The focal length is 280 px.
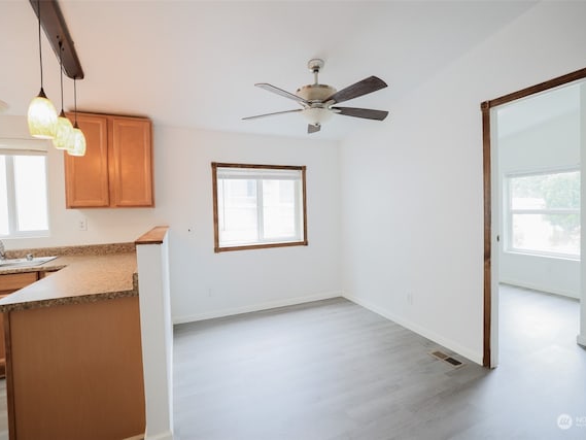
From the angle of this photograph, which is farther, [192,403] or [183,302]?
[183,302]

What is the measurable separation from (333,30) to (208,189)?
2.42 m

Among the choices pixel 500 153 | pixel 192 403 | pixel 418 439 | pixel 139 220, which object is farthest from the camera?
pixel 500 153

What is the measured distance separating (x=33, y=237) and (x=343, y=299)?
12.7 ft

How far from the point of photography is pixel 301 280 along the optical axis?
13.9 feet

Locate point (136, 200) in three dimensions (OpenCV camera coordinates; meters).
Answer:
(-1.71, -0.22, 3.15)

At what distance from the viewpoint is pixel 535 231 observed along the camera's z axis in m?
4.76

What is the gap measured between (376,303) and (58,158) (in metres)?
4.10

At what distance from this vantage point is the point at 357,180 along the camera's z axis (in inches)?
158

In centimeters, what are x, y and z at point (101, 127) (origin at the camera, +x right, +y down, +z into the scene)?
(-197, -96, 298)

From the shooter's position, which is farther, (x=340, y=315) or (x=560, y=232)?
(x=560, y=232)

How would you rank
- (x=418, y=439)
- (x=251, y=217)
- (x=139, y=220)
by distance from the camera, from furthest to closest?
(x=251, y=217) > (x=139, y=220) > (x=418, y=439)

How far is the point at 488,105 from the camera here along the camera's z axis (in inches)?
87.6

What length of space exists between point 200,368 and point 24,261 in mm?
2032

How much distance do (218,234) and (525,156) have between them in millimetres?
5263

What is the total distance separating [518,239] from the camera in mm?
5022

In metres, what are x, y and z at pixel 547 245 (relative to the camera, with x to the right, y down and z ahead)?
(4.32, 0.44, 4.59)

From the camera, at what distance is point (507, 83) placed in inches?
82.6

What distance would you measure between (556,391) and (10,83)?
4909 millimetres

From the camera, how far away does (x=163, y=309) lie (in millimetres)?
1702

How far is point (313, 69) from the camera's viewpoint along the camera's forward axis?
2.27 meters

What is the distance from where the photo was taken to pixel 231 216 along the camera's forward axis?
3942 millimetres

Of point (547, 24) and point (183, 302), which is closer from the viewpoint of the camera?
point (547, 24)
